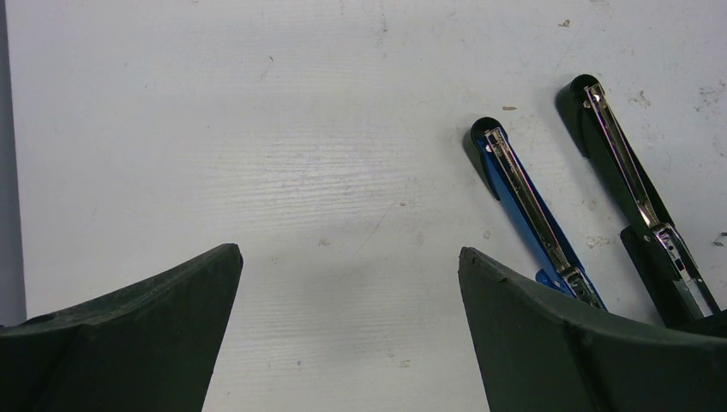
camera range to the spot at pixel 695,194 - 33.3cm
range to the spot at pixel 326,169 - 30.2cm
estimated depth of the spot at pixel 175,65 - 29.1cm
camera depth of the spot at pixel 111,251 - 28.5cm
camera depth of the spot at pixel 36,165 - 28.0cm
